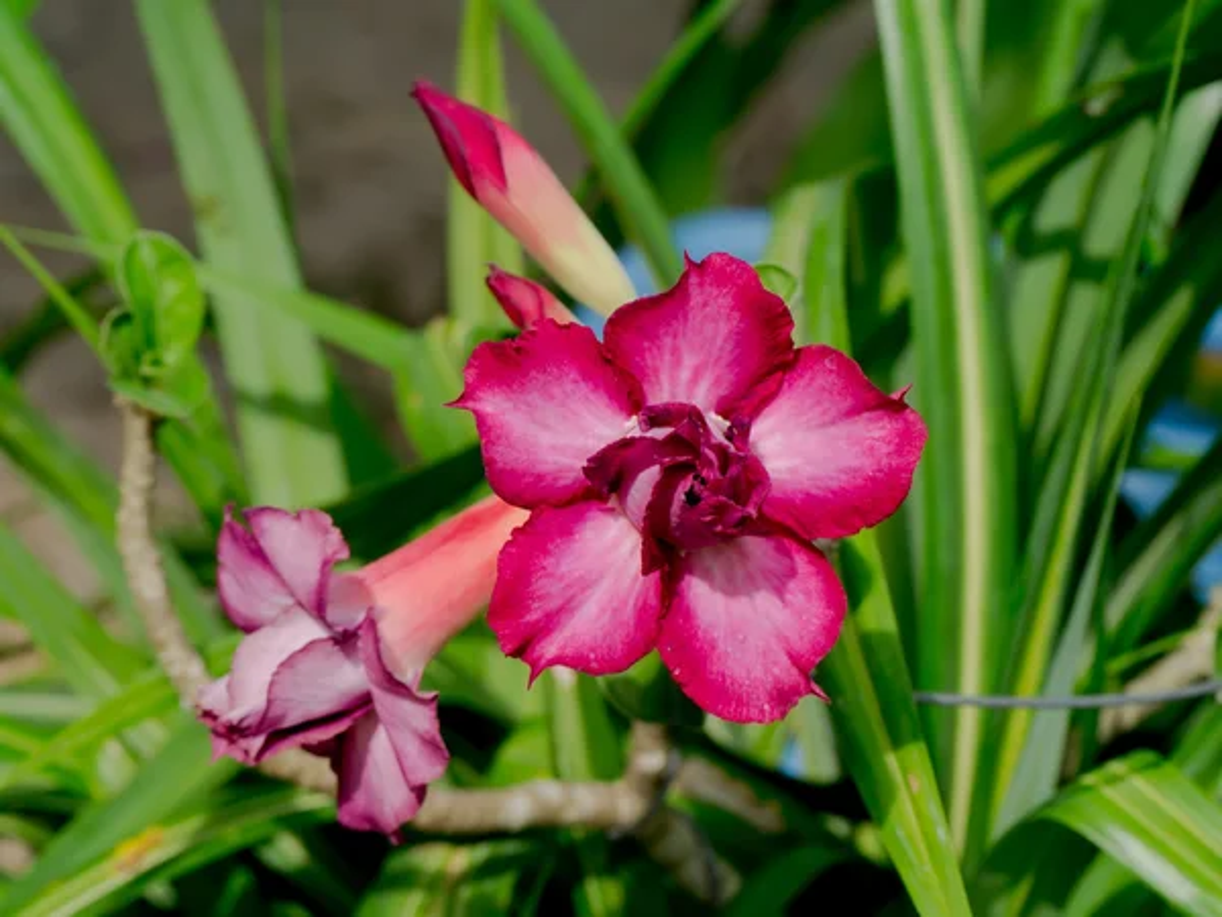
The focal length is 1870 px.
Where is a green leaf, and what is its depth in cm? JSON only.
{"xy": [886, 710], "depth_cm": 35.3}
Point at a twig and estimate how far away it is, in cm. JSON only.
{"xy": [440, 803], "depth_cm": 37.1}
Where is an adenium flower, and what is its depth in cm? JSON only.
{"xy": [685, 488], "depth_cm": 28.2}
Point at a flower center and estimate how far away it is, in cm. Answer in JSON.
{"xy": [683, 477], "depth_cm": 28.2}
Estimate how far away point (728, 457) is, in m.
0.28
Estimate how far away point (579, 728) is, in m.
0.41
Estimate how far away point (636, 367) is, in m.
0.29
